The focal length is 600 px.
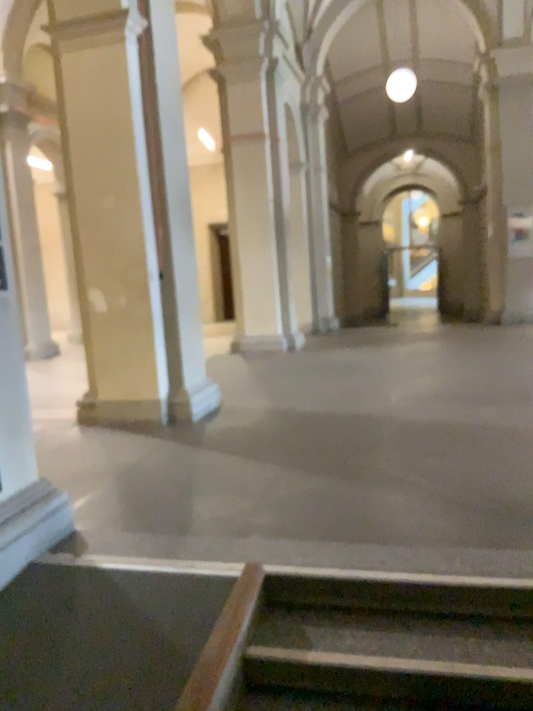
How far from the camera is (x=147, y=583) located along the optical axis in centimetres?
236

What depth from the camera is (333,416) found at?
187 inches

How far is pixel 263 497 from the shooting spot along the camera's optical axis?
3.17 m

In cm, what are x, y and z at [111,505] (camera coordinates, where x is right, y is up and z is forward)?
(-82, -84, 317)

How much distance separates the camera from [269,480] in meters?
3.43

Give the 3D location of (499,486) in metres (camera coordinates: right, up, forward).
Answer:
(1.20, -0.71, 3.07)

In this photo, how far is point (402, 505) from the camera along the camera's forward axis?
2.93 meters

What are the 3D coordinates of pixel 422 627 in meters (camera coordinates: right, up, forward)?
(0.57, -1.01, 2.17)

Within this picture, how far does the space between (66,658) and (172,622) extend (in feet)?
1.17

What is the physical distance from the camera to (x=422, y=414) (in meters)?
4.61

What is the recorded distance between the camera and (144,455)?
407cm

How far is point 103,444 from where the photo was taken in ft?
14.4

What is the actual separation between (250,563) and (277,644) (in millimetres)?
335

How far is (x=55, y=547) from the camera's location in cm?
270

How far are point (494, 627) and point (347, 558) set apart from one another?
59 cm

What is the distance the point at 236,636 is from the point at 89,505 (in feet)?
4.74

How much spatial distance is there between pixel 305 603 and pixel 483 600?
0.67 meters
